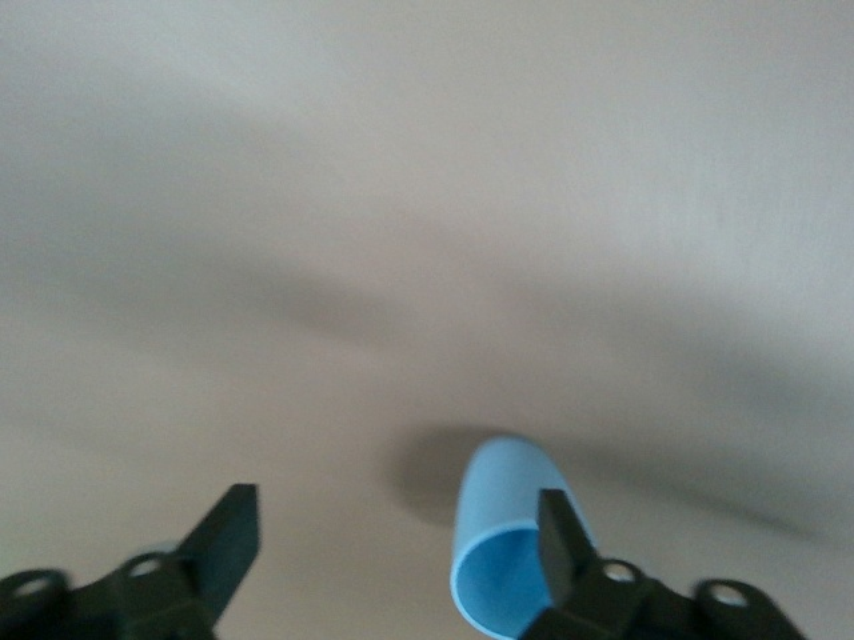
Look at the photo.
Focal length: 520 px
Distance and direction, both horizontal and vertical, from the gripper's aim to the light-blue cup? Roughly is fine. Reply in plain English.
Move 5 cm to the right and 9 cm down to align with the light-blue cup.
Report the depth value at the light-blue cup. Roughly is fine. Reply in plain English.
28 cm, roughly.
